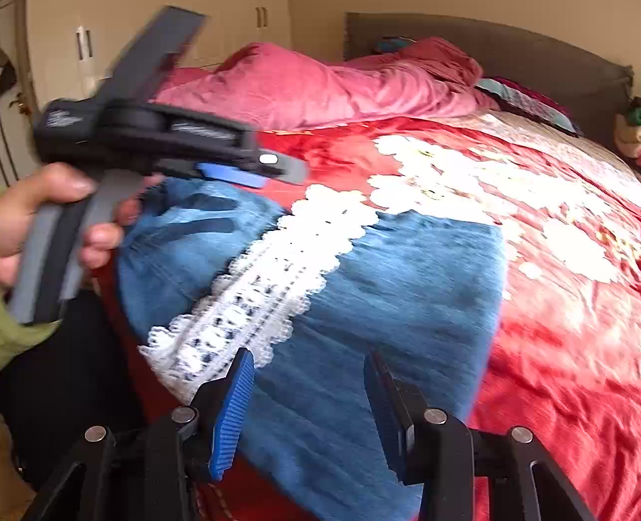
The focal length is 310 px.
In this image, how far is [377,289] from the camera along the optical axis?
194mm

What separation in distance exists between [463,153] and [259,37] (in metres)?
2.673

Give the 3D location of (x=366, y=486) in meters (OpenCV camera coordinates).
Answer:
(0.023, 0.105, 0.113)

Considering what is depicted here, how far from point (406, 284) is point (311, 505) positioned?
0.475 feet

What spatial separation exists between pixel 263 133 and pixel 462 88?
1.097 metres

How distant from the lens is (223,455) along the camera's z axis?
68 mm

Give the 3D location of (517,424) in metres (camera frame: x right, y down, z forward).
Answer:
(0.112, 0.089, 0.126)

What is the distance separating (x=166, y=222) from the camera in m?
0.252

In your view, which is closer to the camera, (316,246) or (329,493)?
(329,493)

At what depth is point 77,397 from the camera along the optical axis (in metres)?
0.160

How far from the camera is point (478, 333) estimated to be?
0.529 feet

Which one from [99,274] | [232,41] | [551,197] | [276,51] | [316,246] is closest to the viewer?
[316,246]

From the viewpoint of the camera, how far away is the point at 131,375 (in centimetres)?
20.3

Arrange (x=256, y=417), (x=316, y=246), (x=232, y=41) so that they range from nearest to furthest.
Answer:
1. (x=256, y=417)
2. (x=316, y=246)
3. (x=232, y=41)

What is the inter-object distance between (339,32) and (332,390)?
2.862m

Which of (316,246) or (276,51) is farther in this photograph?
(276,51)

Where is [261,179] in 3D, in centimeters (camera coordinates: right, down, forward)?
(-5.1, -7.2, 26.0)

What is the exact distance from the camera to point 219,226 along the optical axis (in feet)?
0.858

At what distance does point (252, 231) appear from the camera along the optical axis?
0.264m

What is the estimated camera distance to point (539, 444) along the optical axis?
55mm

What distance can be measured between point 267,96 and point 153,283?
0.456m

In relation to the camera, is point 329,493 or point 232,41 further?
point 232,41
